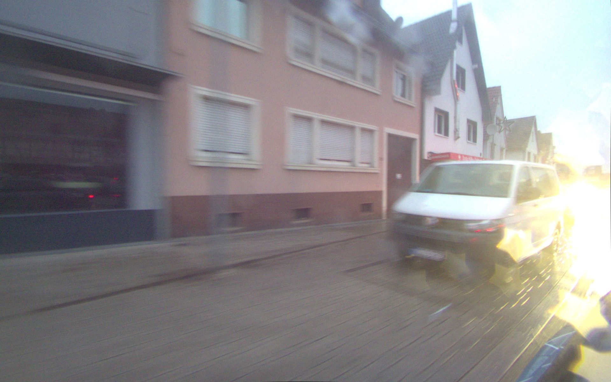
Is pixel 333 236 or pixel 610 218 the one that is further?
pixel 610 218

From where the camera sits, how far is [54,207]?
5.71m

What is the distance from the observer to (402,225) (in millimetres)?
5325

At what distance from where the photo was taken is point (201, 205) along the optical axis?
7473 mm

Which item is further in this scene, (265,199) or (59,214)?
(265,199)

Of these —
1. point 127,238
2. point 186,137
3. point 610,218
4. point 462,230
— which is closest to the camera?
point 462,230

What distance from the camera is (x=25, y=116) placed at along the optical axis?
9.02 m

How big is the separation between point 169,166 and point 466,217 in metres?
5.87

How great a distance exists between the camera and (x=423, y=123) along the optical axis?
14861 mm

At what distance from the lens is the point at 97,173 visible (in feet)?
19.7

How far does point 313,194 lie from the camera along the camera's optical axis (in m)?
10.0

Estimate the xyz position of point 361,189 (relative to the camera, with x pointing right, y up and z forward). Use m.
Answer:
(2.23, -0.09, 11.75)

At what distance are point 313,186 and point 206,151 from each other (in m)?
3.63

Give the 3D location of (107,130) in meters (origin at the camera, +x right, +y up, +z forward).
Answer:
(-5.85, 1.64, 9.52)

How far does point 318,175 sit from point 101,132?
709cm

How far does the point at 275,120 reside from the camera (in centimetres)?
893

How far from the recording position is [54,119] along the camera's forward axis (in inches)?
372

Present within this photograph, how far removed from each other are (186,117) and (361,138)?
692 centimetres

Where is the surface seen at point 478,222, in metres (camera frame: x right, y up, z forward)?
(2.62, -0.50, 4.68)

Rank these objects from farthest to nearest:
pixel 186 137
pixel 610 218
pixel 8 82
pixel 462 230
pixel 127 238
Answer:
pixel 610 218, pixel 186 137, pixel 127 238, pixel 8 82, pixel 462 230

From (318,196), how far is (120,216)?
5731mm

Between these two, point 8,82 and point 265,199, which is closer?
point 8,82

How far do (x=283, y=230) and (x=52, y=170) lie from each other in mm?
5257
